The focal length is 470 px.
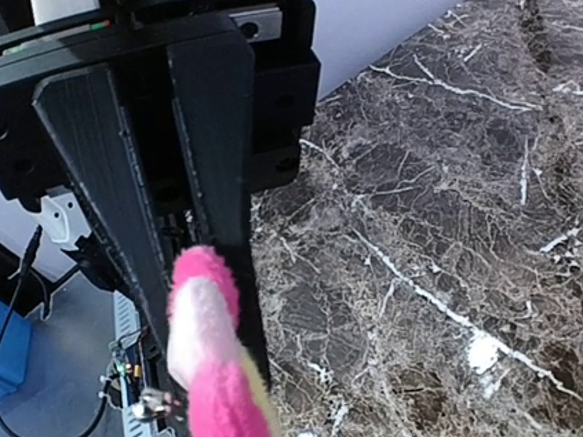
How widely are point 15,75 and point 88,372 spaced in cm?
56.1

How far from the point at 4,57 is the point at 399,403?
344 millimetres

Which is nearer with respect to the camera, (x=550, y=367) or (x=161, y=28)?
(x=161, y=28)

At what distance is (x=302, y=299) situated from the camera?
1.520 feet

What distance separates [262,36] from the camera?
127 mm

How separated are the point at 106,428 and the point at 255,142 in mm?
473

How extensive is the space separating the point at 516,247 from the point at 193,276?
1.181ft

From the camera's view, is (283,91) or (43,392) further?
(43,392)

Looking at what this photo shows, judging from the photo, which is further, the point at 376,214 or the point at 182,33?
the point at 376,214

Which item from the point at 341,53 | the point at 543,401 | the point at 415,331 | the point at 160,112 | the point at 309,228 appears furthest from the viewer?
the point at 341,53

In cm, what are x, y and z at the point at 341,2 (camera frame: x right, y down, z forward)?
(7.6, -32.0, 64.7)

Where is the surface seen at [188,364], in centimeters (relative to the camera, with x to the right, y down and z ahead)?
(-1.5, 2.2, 6.7)

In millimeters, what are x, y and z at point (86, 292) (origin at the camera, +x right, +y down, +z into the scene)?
(-324, 116, 691)

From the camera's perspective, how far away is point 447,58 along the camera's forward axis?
23.35 inches

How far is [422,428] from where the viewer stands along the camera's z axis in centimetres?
32.0

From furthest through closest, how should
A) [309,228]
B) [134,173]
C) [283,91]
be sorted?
[309,228] → [283,91] → [134,173]

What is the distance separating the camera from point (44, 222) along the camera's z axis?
17.51 inches

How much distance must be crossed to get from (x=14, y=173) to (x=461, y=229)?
1.246 feet

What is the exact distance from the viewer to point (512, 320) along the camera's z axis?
337 millimetres

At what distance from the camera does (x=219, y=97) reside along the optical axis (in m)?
0.101

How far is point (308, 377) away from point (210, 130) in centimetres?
34.3

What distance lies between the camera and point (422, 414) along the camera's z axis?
327 mm

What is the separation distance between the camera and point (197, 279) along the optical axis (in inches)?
2.97
